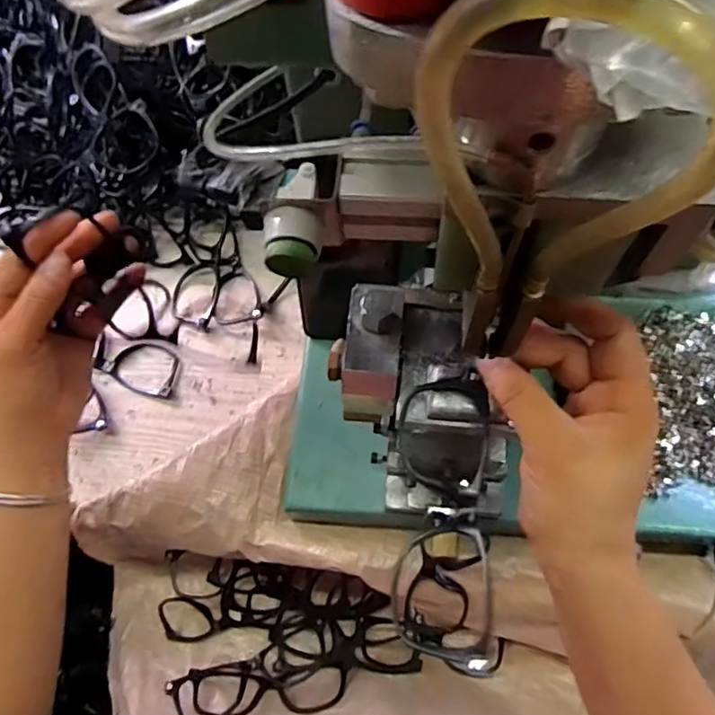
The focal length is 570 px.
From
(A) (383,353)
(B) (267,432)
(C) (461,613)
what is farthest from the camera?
(B) (267,432)

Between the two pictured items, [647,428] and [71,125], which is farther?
[71,125]

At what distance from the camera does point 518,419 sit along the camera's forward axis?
27.3 centimetres

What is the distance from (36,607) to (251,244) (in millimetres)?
371

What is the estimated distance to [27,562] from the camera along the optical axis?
1.204 ft

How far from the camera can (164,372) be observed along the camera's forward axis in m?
0.552

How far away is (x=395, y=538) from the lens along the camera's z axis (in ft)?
1.533

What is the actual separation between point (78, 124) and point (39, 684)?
470 mm

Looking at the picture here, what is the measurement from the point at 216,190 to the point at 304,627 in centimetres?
45.1

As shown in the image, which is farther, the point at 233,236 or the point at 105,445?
the point at 233,236

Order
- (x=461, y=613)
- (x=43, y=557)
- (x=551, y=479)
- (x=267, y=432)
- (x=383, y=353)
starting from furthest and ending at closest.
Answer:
(x=267, y=432) → (x=461, y=613) → (x=43, y=557) → (x=383, y=353) → (x=551, y=479)

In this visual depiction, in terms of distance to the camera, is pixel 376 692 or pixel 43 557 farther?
pixel 376 692

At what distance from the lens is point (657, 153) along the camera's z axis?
7.45 inches

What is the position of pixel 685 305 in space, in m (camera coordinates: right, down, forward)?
(0.275, -0.043, 0.471)

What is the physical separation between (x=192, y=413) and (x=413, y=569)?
241 millimetres

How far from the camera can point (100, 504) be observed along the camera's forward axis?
483 mm

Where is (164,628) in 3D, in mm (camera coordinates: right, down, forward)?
(-193, 271, 581)

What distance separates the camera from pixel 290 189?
0.764ft

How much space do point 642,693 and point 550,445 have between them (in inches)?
5.08

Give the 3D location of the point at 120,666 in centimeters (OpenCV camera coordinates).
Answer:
(-23.3, 30.4, 57.2)

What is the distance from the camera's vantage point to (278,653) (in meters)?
0.546

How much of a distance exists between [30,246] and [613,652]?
0.395 meters

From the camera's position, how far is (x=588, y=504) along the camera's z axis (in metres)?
0.261
